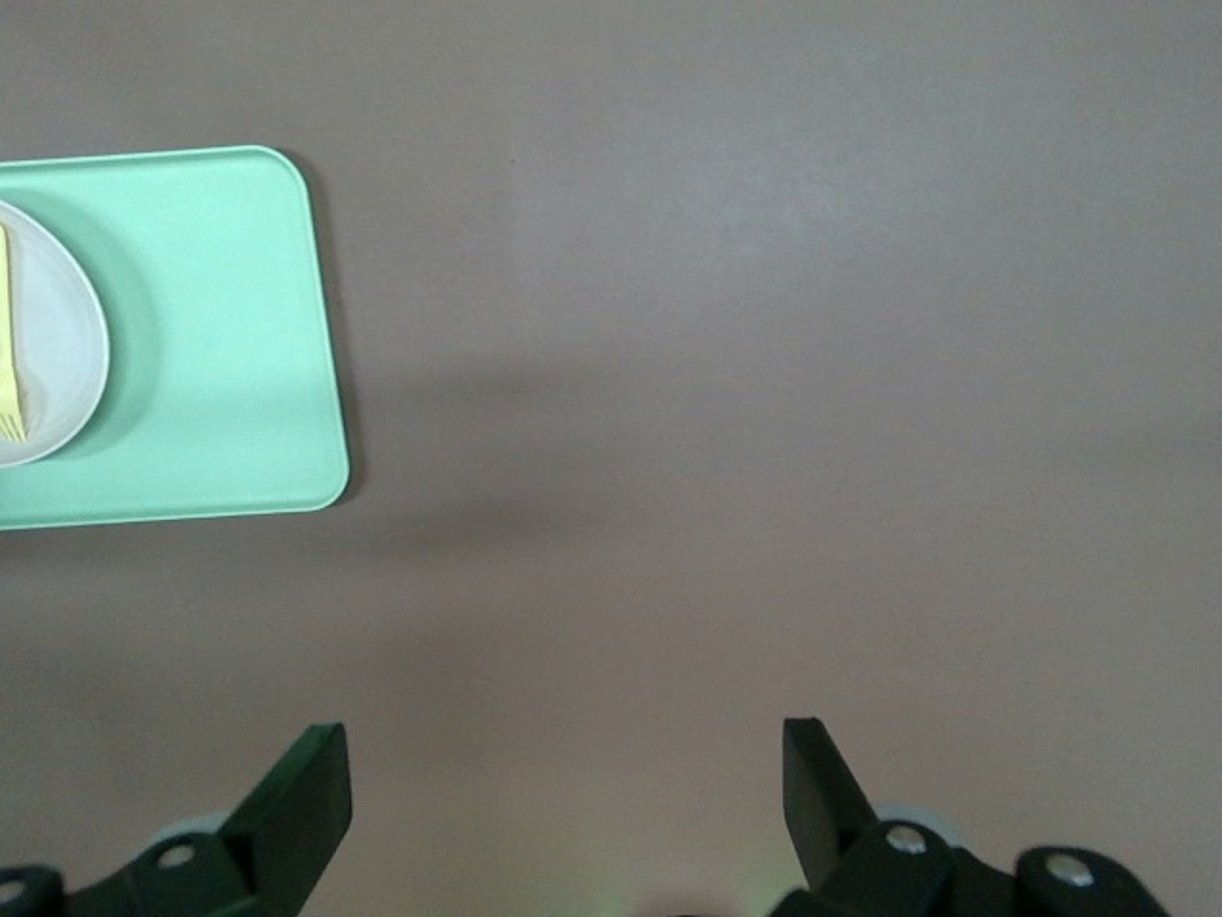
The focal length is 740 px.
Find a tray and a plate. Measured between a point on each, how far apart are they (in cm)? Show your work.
Tray: at (218, 421), depth ~ 56.1 cm
Plate: at (62, 335), depth ~ 54.4 cm
Offset across the image ~ 12.5 cm
Depth offset = 56.1 - 54.4 = 1.7 cm
Distance = sqrt(offset across the image**2 + depth offset**2) = sqrt(12.5**2 + 1.7**2) = 12.6 cm
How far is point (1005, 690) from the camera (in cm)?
61.2
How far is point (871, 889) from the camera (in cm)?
9.3
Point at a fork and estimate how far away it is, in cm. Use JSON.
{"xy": [10, 402], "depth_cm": 54.3}
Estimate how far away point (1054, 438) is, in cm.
56.0
